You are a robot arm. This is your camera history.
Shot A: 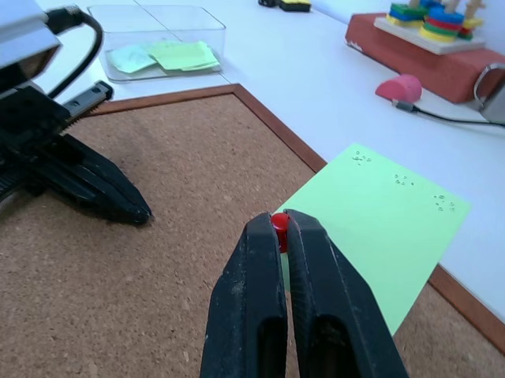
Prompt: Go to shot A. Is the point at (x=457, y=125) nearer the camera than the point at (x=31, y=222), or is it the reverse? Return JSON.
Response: {"result": "point at (x=31, y=222)"}

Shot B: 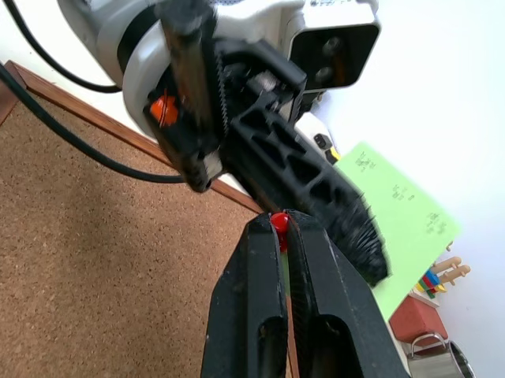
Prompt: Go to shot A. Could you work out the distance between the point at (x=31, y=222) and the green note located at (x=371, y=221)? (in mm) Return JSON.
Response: {"result_mm": 195}

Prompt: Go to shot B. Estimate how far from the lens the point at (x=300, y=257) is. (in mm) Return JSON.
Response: {"result_mm": 72}

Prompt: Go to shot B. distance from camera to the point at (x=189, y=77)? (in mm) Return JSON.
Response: {"result_mm": 91}

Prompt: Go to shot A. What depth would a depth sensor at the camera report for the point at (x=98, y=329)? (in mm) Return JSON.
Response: {"result_mm": 150}

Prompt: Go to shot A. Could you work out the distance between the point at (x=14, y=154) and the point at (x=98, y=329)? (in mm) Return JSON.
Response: {"result_mm": 110}

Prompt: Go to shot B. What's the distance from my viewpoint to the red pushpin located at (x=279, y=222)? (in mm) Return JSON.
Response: {"result_mm": 89}

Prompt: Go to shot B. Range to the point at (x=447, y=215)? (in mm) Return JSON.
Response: {"result_mm": 127}

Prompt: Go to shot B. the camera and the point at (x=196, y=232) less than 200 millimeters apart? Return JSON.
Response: {"result": false}

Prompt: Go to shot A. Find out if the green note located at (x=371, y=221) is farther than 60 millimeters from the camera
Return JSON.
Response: {"result": true}

